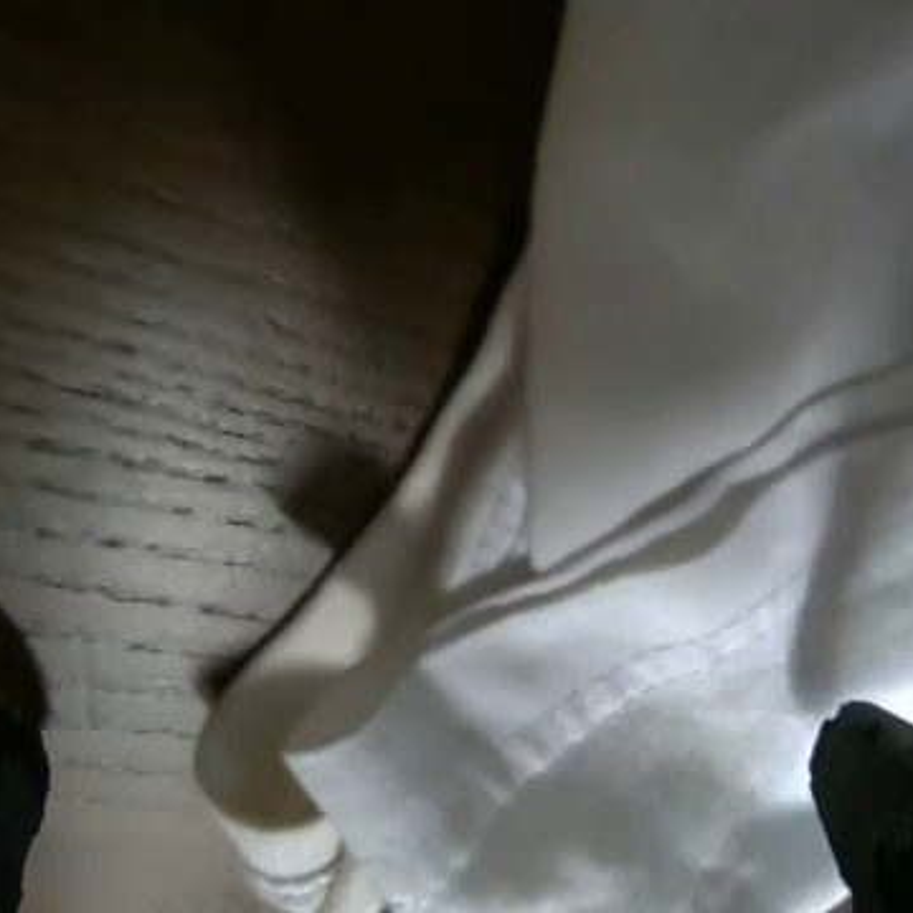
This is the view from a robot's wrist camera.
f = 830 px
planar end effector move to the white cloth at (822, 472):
right: 0.04m, up: 0.03m
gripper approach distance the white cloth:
0.01m
